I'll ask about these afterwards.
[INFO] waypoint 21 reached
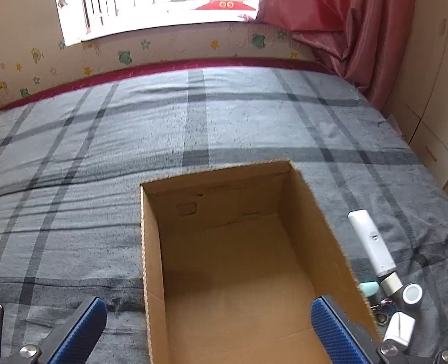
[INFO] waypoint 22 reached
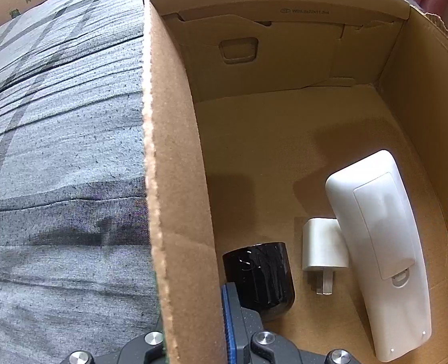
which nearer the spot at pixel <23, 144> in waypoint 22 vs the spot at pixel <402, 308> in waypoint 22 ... spot at pixel <402, 308> in waypoint 22
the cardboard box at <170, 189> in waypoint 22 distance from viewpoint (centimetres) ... 7
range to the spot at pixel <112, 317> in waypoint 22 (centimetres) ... 13
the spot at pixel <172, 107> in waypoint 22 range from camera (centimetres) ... 9
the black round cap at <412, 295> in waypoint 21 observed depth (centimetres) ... 27
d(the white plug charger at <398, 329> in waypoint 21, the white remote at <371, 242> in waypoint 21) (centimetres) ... 16
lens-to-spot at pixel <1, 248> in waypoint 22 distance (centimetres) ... 16
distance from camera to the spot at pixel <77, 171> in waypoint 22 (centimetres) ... 19
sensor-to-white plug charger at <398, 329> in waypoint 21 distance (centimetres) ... 25
